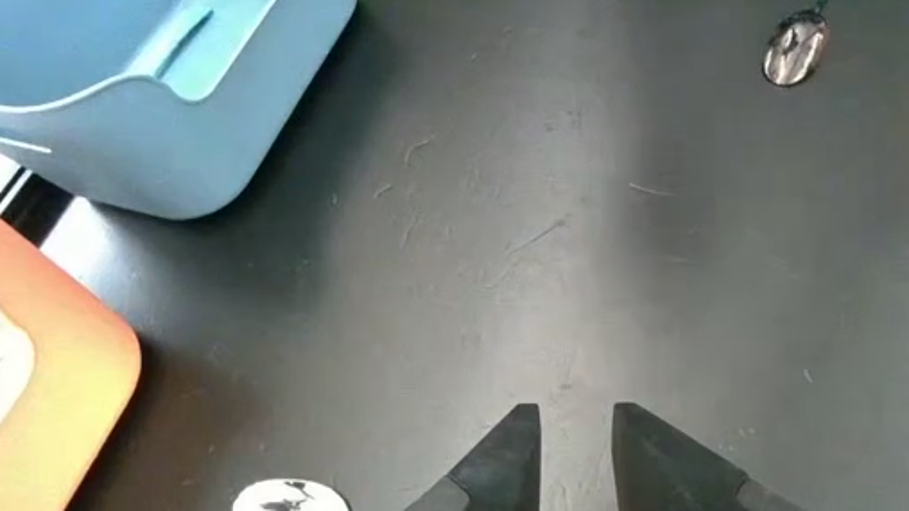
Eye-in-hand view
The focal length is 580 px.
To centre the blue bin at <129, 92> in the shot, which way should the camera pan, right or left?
Left
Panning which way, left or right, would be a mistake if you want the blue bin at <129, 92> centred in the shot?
Right
